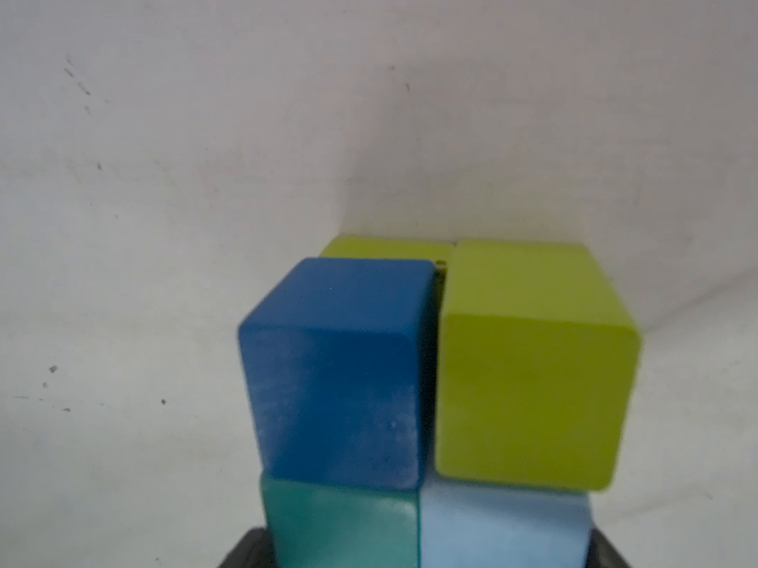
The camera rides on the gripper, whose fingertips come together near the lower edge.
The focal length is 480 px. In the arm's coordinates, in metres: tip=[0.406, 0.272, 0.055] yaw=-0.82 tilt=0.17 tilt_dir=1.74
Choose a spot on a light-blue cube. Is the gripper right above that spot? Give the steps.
Light-blue cube: pixel (504, 537)
Where the gripper would land: (416, 556)
Error right in the image: about 0.017 m
Error up in the image: about 0.012 m
Image right, in the arm's axes = (cos(yaw), sin(yaw)) = (cos(-0.82), sin(-0.82)) = (0.682, -0.731)
Image up, in the arm's axes = (-sin(yaw), cos(yaw)) = (0.731, 0.682)
Move = error right * image right + error up * image up = 0.017 * (0.682, -0.731) + 0.012 * (0.731, 0.682) = (0.020, -0.004) m
Goal = tip + move = (0.406, 0.272) + (0.020, -0.004) = (0.426, 0.268) m
Distance to move = sqrt(0.020^2 + (-0.004)^2) = 0.02040 m
Lined up (within 0.02 m)? 0.02040 >= 0.02, so no
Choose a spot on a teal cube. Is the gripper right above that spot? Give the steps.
Teal cube: pixel (345, 534)
Where the gripper would land: (416, 556)
Error right in the image: about -0.013 m
Error up in the image: about 0.008 m
Image right, in the arm's axes = (cos(yaw), sin(yaw)) = (cos(-0.82), sin(-0.82)) = (0.682, -0.731)
Image up, in the arm's axes = (-sin(yaw), cos(yaw)) = (0.731, 0.682)
Move = error right * image right + error up * image up = -0.013 * (0.682, -0.731) + 0.008 * (0.731, 0.682) = (-0.003, 0.015) m
Goal = tip + move = (0.406, 0.272) + (-0.003, 0.015) = (0.403, 0.287) m
Distance to move = sqrt((-0.003)^2 + 0.015^2) = 0.015 m
Lined up (within 0.02 m)? 0.015 < 0.02, so yes
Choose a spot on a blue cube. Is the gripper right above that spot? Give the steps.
Blue cube: pixel (340, 334)
Where the gripper would land: (416, 556)
Error right in the image: about -0.011 m
Error up in the image: about 0.048 m
Image right, in the arm's axes = (cos(yaw), sin(yaw)) = (cos(-0.82), sin(-0.82)) = (0.682, -0.731)
Image up, in the arm's axes = (-sin(yaw), cos(yaw)) = (0.731, 0.682)
Move = error right * image right + error up * image up = -0.011 * (0.682, -0.731) + 0.048 * (0.731, 0.682) = (0.028, 0.041) m
Goal = tip + move = (0.406, 0.272) + (0.028, 0.041) = (0.434, 0.313) m
Distance to move = sqrt(0.028^2 + 0.041^2) = 0.050 m
Lined up (within 0.02 m)? 0.050 >= 0.02, so no
